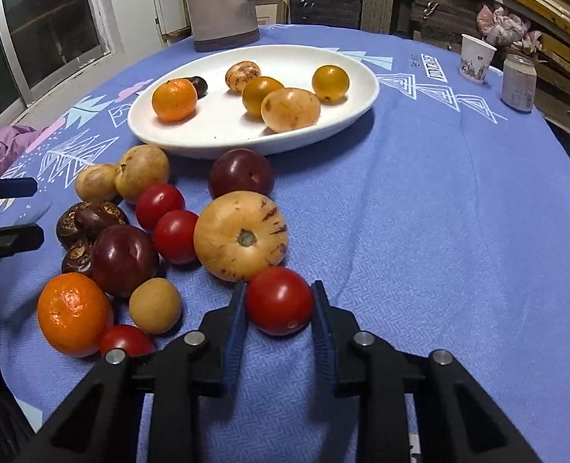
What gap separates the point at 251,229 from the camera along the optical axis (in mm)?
121

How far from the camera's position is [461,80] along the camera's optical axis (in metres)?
0.322

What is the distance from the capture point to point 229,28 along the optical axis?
422 mm

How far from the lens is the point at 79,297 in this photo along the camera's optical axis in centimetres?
9.5

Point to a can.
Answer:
(519,82)

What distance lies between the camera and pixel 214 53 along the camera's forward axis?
0.447 meters

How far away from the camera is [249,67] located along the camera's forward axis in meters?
0.242

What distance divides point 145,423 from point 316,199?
6.44 inches

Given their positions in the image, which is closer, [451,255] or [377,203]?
[451,255]

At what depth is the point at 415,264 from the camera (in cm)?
13.5

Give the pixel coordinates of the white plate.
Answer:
(350, 115)

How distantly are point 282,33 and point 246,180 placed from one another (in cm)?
56.0

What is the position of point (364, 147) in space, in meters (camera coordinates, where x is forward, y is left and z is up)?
(0.202, -0.066, 0.069)

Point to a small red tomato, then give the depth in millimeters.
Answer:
(280, 301), 102 millimeters

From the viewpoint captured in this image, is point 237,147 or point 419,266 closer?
point 419,266

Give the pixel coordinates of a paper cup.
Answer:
(476, 59)

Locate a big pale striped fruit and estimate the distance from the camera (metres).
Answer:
[241, 236], 0.120 metres

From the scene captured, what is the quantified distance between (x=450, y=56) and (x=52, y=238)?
2.526 feet

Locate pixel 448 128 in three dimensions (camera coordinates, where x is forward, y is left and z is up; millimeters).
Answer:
(222, -173, 107)

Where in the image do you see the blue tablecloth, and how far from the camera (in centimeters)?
(431, 221), 15.3 centimeters

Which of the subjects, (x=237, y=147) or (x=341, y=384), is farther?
(x=237, y=147)

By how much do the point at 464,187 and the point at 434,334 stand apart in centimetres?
12.3

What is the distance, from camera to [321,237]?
151 mm
